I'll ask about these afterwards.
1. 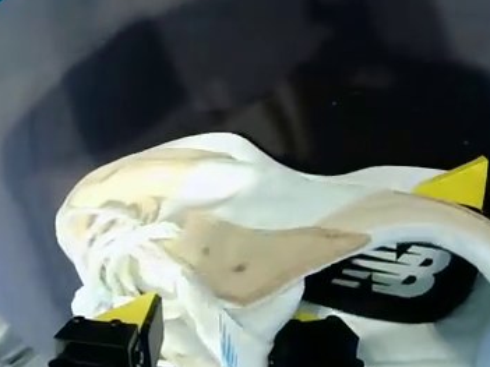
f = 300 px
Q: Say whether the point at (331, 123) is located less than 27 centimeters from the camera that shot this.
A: yep
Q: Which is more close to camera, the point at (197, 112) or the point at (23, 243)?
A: point at (197, 112)
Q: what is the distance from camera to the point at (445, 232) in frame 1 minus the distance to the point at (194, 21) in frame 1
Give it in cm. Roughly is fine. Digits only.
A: -10
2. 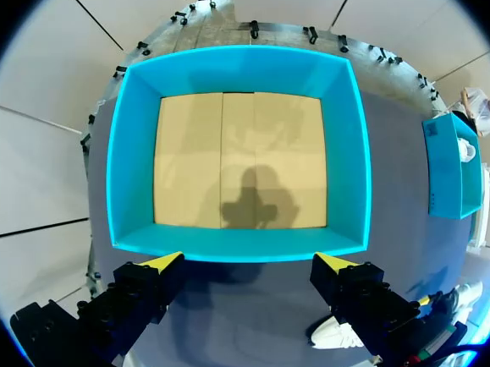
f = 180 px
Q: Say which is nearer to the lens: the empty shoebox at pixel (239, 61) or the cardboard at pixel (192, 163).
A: empty shoebox
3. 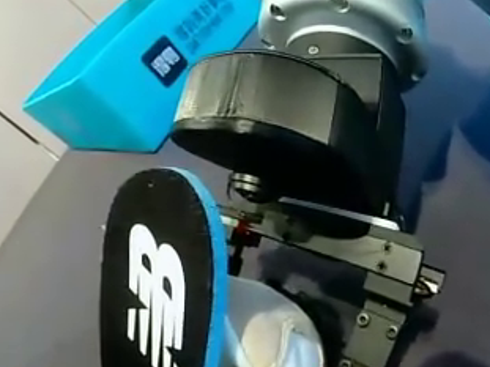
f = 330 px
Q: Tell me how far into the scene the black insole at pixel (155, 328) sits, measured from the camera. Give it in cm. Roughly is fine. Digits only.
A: 10
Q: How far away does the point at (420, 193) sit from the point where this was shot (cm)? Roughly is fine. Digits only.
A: 22
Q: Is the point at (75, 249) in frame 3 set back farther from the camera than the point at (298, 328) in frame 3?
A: yep
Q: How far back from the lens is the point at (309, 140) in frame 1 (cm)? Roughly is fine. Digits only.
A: 17
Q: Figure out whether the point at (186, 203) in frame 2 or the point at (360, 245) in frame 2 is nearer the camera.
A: point at (360, 245) in frame 2
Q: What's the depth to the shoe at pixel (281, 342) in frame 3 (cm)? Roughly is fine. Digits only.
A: 11
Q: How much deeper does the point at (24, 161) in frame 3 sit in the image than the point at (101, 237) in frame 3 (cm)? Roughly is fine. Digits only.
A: 111
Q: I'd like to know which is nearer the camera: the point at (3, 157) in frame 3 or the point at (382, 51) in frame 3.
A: point at (382, 51) in frame 3
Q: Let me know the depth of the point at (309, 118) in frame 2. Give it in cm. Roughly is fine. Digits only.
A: 34
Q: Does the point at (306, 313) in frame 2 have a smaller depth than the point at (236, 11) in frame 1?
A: nope
